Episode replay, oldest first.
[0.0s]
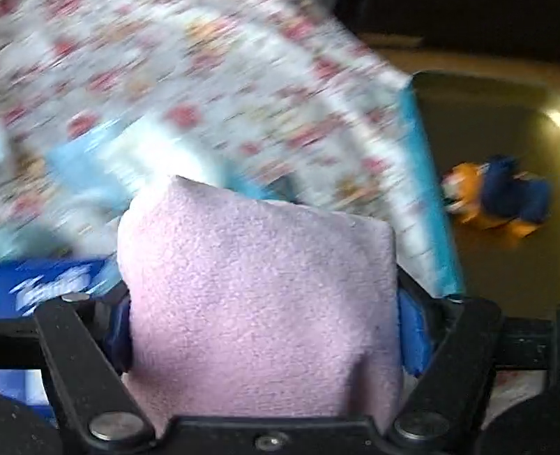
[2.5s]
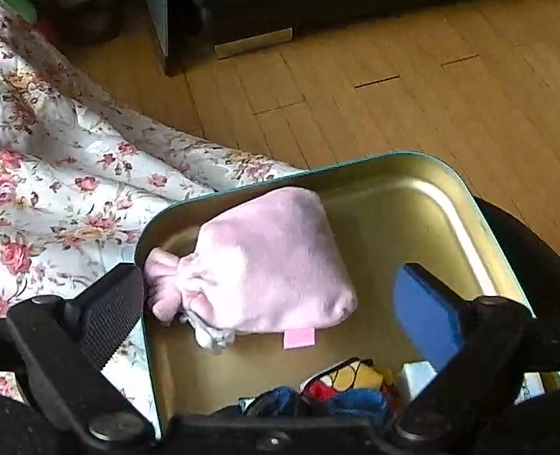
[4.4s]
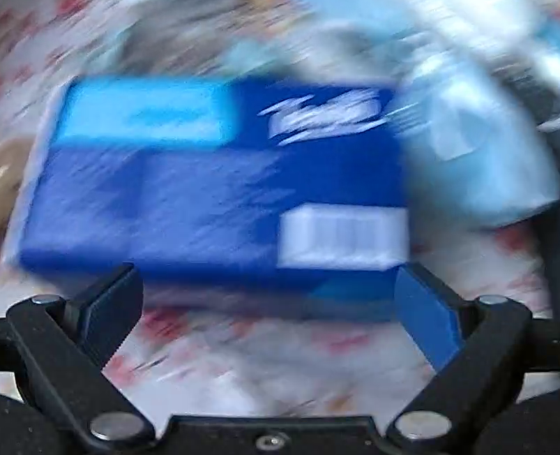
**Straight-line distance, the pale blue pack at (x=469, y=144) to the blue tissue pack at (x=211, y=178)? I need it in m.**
Estimated: 0.095 meters.

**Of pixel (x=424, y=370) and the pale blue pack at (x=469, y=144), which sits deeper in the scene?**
My answer is pixel (x=424, y=370).

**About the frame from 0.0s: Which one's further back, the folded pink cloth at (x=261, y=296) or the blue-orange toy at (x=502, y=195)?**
The blue-orange toy, I'd say.

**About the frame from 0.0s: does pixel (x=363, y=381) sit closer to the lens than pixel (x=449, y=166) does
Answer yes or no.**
yes

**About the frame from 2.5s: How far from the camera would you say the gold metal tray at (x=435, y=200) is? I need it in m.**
0.317 meters from the camera.

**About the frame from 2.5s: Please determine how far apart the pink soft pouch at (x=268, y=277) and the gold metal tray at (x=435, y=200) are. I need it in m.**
Just about 0.128 meters.

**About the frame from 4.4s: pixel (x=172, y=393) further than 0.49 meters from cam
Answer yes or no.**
no

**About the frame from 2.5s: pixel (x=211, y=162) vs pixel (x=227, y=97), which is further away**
Pixel (x=227, y=97) is further.

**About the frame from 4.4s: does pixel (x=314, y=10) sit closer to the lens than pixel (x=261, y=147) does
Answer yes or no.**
no

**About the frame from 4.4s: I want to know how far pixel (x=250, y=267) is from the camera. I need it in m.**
0.177 meters, roughly.

